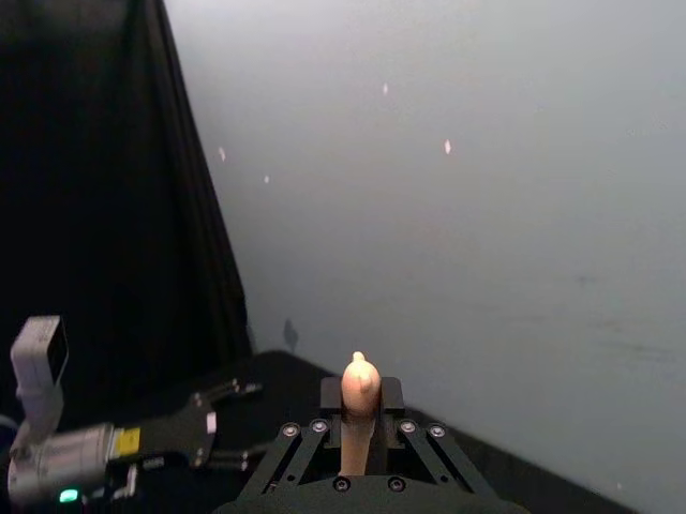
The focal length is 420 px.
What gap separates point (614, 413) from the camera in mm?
385

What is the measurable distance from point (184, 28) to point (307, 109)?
0.478 m

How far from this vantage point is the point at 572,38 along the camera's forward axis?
0.334 metres

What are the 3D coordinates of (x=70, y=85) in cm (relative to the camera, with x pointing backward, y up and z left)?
(-87.8, 36.2, 56.8)

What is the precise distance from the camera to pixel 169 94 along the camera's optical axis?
3.144 ft

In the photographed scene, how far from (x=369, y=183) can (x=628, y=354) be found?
0.351 metres

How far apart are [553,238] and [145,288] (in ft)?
2.935

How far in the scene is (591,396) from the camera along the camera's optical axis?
398 millimetres

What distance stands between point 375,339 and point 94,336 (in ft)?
2.197

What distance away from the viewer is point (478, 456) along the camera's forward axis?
19.19 inches

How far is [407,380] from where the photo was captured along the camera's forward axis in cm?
61.5

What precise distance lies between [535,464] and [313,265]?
0.440 m

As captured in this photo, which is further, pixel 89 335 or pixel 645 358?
pixel 89 335

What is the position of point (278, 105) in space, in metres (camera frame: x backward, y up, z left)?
(-0.702, 0.254, 0.105)

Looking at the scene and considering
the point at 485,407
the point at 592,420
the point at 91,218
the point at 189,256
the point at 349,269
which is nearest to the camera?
the point at 592,420

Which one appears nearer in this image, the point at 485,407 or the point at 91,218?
the point at 485,407

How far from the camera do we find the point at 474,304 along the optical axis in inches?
19.01

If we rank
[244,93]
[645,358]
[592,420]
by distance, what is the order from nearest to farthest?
1. [645,358]
2. [592,420]
3. [244,93]

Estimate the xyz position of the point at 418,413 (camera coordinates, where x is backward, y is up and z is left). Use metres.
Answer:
(-0.597, -0.222, -0.110)

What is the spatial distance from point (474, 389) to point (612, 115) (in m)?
0.336

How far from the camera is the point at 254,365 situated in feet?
2.899

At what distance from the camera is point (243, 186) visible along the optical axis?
2.909 ft

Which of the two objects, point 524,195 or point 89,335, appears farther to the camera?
point 89,335
